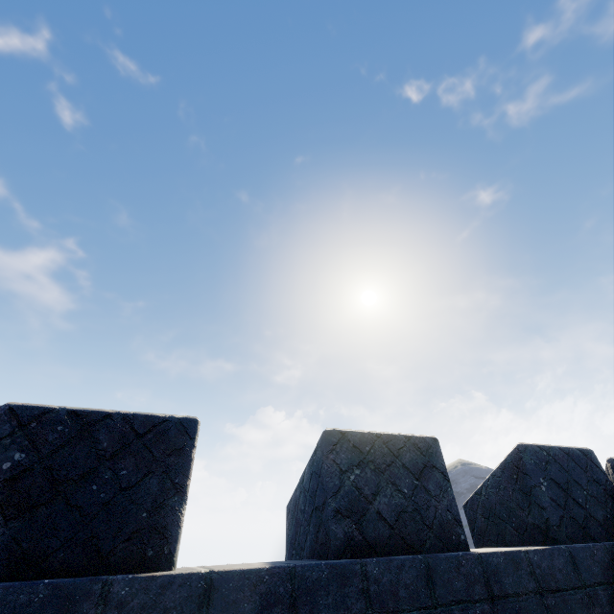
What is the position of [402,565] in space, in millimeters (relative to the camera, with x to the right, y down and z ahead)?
(687, 1862, 2211)

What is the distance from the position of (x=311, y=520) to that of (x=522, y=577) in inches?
68.5

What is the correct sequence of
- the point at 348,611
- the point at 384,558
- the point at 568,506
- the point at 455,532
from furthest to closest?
the point at 568,506
the point at 455,532
the point at 384,558
the point at 348,611

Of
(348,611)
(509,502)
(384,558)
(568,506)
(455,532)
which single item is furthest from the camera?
(509,502)

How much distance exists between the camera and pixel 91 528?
1940mm

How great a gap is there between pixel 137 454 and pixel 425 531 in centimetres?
248

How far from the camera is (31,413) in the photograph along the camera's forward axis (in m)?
2.17

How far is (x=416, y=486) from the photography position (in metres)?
2.90

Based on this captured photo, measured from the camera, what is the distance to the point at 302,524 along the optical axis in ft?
9.72

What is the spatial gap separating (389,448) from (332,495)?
77 centimetres

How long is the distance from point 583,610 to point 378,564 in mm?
1882

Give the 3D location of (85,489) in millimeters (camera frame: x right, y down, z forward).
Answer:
(-1467, 1213, 2037)

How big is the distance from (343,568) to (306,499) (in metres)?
0.96

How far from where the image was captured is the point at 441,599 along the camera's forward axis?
7.13 ft

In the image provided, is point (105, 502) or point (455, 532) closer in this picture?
point (105, 502)

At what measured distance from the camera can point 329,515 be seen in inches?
99.3

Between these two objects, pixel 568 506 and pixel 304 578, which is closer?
pixel 304 578

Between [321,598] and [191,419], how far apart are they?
59.3 inches

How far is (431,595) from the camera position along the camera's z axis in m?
2.17

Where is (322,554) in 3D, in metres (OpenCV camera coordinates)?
(0.13, 2.01, 2.49)

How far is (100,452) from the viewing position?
218cm

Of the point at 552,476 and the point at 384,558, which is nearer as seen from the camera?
the point at 384,558

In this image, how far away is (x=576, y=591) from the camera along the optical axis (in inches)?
101
